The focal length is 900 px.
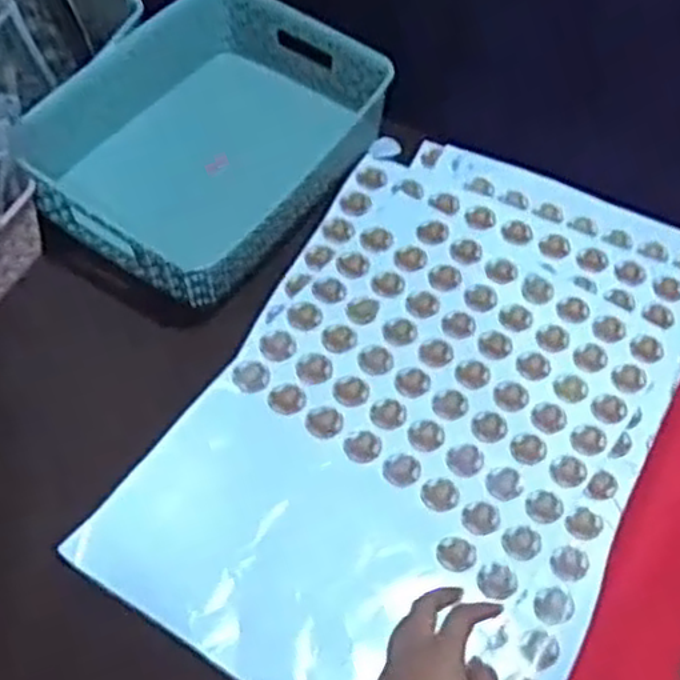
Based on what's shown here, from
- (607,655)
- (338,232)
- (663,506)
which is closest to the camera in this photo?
(607,655)

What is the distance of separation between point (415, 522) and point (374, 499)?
0.039 m

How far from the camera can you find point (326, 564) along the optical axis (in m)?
0.692

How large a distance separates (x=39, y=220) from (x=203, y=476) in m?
0.299

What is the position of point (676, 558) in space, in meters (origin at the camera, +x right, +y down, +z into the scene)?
(0.263, 0.170, 0.669)

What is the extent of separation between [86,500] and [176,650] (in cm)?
13.9

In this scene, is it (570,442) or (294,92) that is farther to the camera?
(294,92)

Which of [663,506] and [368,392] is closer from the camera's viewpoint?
[663,506]

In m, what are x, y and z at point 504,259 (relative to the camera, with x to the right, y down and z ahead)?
(0.161, -0.075, 0.882)

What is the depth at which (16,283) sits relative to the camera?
2.757ft

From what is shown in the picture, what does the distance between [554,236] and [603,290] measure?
78 mm

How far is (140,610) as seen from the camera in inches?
26.34

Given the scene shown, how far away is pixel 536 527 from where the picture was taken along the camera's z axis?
0.710m

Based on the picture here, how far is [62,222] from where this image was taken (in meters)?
0.881

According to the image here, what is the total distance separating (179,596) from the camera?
67.8cm

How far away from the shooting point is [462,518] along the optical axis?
71.4 cm

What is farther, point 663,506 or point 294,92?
point 294,92

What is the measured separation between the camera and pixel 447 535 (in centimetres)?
70.6

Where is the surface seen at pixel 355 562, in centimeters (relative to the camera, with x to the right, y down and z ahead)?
(1.2, 17.5, 69.2)

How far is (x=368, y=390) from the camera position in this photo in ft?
2.596

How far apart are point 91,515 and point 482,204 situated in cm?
48.2

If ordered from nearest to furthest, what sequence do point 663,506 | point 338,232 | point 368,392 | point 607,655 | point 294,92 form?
point 607,655, point 663,506, point 368,392, point 338,232, point 294,92

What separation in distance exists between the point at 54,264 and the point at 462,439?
1.317 ft
